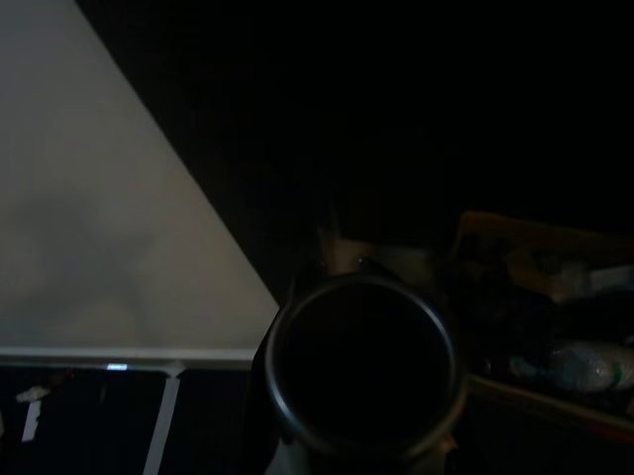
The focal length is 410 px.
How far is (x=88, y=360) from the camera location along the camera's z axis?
809 millimetres

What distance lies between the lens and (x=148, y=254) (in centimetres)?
44.1

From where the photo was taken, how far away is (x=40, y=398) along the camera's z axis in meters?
0.84

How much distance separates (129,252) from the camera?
44.3cm

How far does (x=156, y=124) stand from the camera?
279 millimetres
